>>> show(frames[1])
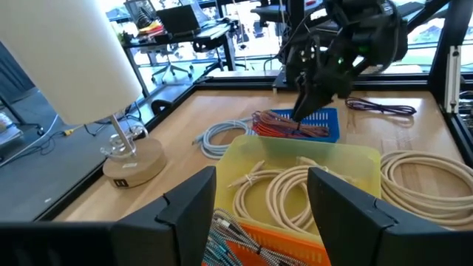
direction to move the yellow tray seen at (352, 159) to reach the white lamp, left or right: left
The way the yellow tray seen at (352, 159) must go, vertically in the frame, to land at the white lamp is up.
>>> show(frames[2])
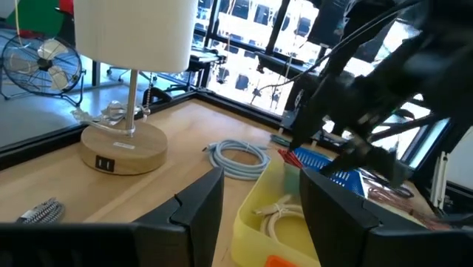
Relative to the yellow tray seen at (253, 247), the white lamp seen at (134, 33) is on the left in the image.
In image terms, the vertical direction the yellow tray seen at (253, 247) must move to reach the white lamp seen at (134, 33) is up.
